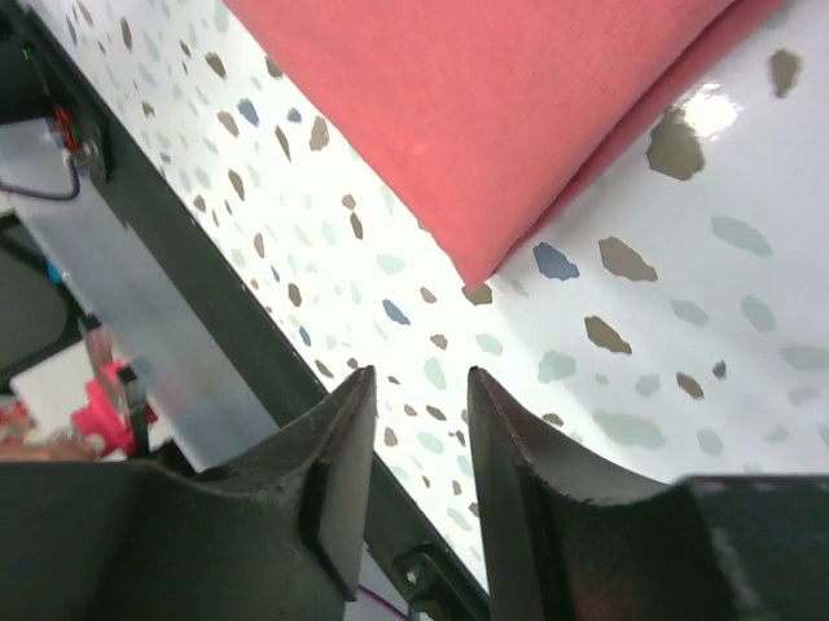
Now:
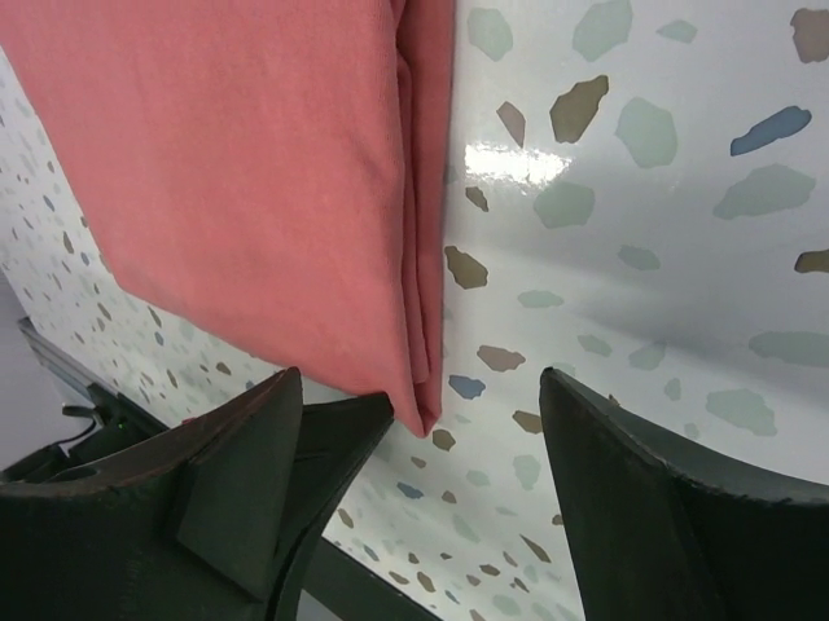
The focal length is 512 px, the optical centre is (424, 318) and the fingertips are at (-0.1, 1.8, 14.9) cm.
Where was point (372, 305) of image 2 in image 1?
[535, 130]
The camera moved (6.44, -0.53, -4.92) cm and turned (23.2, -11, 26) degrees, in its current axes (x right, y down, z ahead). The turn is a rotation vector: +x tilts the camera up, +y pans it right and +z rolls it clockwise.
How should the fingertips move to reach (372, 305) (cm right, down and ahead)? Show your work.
Match in image 1: (535, 130)
Lens distortion: small
With the camera's turn undone = (535, 130) rotated by (-23.2, 11, -26) degrees = (581, 286)
Disparity in x = 581 − 372 = 209 px
Pixels from centre = 581 − 424 = 157 px
Depth = (focal length × move right − pixels from centre × move ahead) ÷ disparity = (512 × 6.44 − 157 × (-4.92)) ÷ 209 = (3297.28 − (-772.44)) ÷ 209 = 4069.72 ÷ 209 = 19.5 cm
Right of the camera = (x − centre x) × depth ÷ focal length = (372 − 424) × 19.5 ÷ 512 = -2.0 cm
Down from the camera = (y − centre y) × depth ÷ focal length = (305 − 318) × 19.5 ÷ 512 = -0.5 cm
Offset = (right, down, depth) − fingertips = (-2.0, -0.5, 19.5) − (-0.1, 1.8, 14.9) = (-1.9, -2.3, 4.6) cm
If I closed now, would that point be between the fingertips? no
